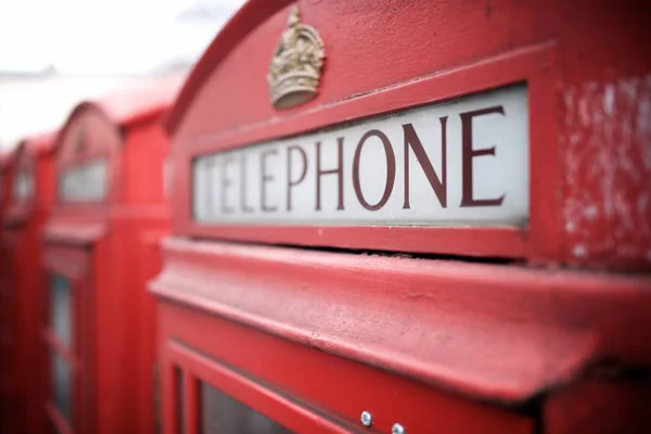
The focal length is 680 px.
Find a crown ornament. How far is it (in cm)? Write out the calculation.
Pixel: (295, 64)
Opposite edges: (288, 107), (297, 7)
Span in the image = √((297 - 288)² + (107 - 7)²) = 100 px
True span ≈ 15.6 cm
Distance = focal length × true span / span in the image = 680 × 15.6 / 100 = 106.1 cm
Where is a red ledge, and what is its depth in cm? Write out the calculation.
Pixel: (74, 232)
Opposite edges: (43, 232), (105, 232)
Span in the image = 105 - 43 = 62 px
True span ≈ 19.8 cm
Distance = focal length × true span / span in the image = 680 × 19.8 / 62 = 217.2 cm
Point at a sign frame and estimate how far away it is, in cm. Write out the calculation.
Pixel: (404, 99)
Opposite edges: (176, 200), (557, 148)
Span in the image = √((557 - 176)² + (200 - 148)²) = 385 px
True span ≈ 46.4 cm
Distance = focal length × true span / span in the image = 680 × 46.4 / 385 = 82.0 cm
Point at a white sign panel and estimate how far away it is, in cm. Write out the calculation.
Pixel: (382, 170)
Opposite edges: (193, 193), (525, 151)
Span in the image = √((525 - 193)² + (193 - 151)²) = 335 px
True span ≈ 44.7 cm
Distance = focal length × true span / span in the image = 680 × 44.7 / 335 = 90.7 cm
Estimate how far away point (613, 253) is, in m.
0.718
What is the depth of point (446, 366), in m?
0.793
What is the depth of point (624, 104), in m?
0.712
